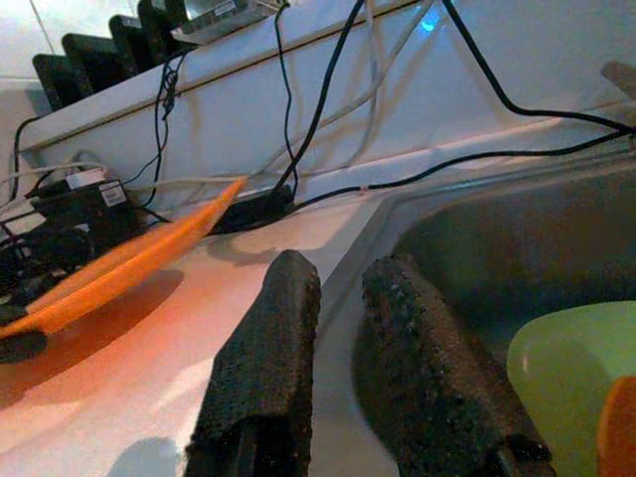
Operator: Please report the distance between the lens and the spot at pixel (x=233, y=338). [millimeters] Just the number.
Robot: 71
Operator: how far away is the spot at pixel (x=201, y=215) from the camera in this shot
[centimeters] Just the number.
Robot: 30.1
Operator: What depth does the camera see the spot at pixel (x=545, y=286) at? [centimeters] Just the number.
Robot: 38.5
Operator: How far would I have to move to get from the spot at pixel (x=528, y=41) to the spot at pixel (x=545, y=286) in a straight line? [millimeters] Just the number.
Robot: 252
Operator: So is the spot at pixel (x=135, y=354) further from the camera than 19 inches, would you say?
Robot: No.
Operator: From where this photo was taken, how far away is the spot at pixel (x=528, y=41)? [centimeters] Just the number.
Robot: 40.8
